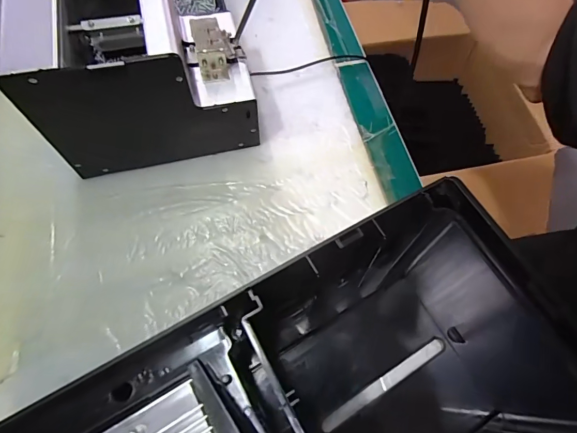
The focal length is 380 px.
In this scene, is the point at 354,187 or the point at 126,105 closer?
the point at 126,105

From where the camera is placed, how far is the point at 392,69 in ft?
3.151

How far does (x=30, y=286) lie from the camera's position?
36.1cm

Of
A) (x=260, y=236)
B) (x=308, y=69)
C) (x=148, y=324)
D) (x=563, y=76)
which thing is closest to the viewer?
(x=563, y=76)

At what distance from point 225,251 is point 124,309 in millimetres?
97

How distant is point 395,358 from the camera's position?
0.327 metres

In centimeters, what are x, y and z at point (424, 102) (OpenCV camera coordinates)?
(35.0, -29.4, 95.1)

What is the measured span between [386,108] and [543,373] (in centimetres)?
31.4

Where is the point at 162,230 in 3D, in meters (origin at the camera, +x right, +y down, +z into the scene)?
(-0.120, 0.013, 0.382)

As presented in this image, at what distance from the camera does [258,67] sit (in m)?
0.465

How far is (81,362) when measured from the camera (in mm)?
332

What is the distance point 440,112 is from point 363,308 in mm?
790

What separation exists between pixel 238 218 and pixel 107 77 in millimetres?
165

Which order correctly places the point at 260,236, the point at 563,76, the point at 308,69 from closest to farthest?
1. the point at 563,76
2. the point at 260,236
3. the point at 308,69

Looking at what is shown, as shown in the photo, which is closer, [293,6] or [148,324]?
[148,324]

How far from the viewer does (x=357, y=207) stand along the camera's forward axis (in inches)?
15.40

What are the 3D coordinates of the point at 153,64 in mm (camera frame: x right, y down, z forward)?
(-101, -115, 295)

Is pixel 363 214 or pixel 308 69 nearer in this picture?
pixel 363 214

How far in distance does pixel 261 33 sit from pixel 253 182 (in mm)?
216

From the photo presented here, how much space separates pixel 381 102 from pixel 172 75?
0.846 ft

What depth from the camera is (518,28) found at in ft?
0.907

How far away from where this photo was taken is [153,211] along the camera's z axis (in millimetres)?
390

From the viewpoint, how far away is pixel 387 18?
962 mm
